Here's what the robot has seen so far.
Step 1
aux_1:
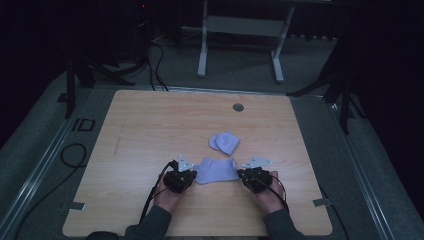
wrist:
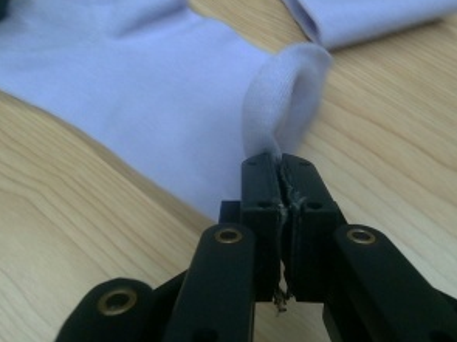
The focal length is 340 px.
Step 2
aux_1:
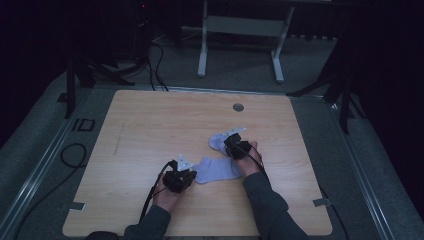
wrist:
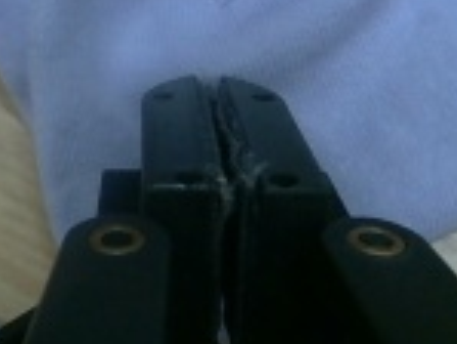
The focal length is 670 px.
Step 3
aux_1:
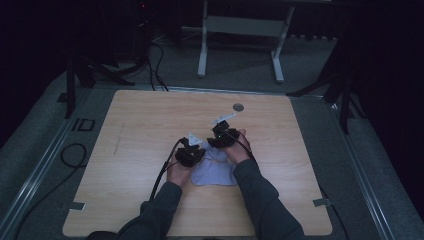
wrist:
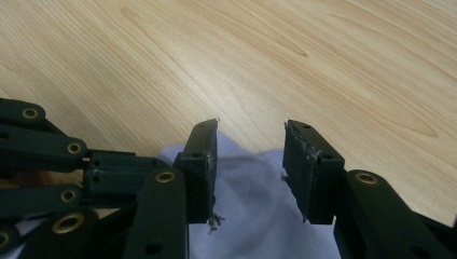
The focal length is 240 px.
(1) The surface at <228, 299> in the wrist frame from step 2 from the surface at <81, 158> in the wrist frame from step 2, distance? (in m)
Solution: 0.030 m
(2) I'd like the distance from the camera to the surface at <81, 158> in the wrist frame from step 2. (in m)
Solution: 0.095 m
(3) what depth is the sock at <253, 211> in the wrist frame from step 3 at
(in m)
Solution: 0.126 m
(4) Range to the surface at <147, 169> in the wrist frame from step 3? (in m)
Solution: 0.092 m
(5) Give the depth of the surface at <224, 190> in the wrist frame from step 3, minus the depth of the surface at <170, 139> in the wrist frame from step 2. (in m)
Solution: 0.051 m
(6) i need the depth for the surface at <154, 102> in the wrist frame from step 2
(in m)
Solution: 0.091 m
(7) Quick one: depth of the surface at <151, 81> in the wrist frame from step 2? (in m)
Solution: 0.099 m
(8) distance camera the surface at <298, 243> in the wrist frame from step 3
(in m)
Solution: 0.119 m
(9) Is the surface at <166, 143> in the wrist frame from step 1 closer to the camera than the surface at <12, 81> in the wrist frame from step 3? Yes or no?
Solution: yes
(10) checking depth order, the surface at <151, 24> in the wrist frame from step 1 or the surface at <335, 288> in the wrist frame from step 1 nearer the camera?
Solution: the surface at <335, 288> in the wrist frame from step 1
